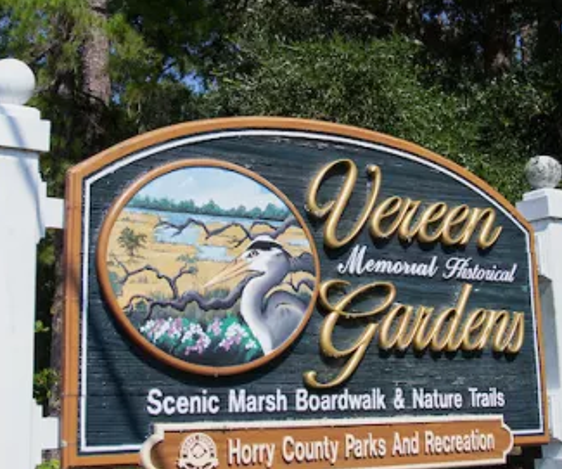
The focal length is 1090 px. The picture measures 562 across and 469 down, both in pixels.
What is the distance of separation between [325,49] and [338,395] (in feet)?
22.3

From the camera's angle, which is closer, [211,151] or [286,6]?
[211,151]

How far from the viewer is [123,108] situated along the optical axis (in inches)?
596

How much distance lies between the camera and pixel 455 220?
17.8ft

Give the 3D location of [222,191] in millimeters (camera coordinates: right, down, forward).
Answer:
(-248, -183, 4592)

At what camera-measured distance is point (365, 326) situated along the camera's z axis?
196 inches

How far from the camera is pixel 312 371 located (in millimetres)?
4741

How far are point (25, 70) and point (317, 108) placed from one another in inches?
265

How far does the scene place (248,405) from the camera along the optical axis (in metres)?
4.51

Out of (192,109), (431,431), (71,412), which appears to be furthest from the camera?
(192,109)

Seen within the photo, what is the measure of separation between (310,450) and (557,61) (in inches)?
350

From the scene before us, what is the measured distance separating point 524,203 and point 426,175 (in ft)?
2.58

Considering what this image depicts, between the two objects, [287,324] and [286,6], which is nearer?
[287,324]

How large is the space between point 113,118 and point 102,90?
0.47 m

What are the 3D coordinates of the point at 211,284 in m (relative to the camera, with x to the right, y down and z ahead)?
(-0.28, 0.20, 4.44)

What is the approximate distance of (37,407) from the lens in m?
4.15

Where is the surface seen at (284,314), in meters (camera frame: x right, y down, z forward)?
(0.01, 0.34, 4.66)

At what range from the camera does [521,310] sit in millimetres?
5590

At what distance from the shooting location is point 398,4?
14116 millimetres

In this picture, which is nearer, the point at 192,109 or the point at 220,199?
the point at 220,199

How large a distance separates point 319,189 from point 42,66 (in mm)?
9044

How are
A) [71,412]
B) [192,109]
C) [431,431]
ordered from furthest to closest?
[192,109] > [431,431] > [71,412]

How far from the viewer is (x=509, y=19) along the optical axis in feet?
47.2
